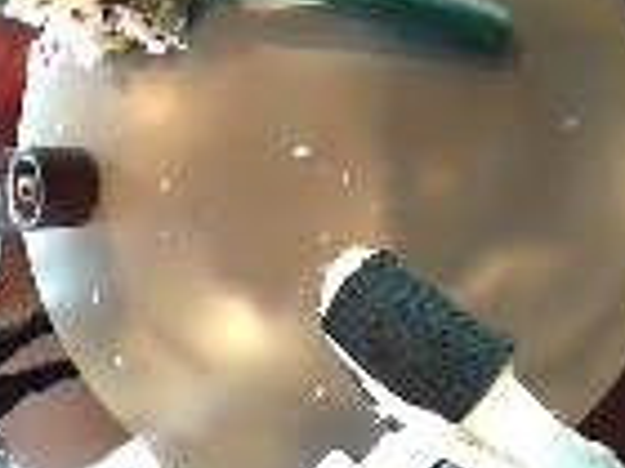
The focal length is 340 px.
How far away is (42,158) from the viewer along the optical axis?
335mm

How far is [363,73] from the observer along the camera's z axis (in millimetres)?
284

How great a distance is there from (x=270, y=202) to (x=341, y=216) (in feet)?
0.229

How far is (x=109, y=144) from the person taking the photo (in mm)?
393

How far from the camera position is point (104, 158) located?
39.6cm

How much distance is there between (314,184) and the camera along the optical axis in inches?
12.10

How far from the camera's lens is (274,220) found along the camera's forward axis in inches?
12.71

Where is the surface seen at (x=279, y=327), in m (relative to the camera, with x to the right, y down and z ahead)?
(-0.031, 0.093, 0.329)

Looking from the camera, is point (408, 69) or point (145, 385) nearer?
point (408, 69)

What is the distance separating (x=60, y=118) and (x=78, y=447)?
2.578 metres

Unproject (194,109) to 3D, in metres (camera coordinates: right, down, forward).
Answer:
(-0.120, -0.138, 0.344)

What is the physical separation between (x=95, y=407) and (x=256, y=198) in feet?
6.903

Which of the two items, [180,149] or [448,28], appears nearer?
[448,28]

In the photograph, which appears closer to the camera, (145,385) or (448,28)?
(448,28)

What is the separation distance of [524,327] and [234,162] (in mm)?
298

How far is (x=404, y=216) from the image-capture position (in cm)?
28.4

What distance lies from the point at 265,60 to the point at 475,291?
275mm

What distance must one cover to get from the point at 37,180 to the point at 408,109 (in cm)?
42.9

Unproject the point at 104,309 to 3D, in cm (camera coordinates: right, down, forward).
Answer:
(-30.1, 10.6, 42.3)

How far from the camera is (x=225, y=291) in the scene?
0.347 meters

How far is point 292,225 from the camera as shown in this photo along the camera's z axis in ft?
1.040
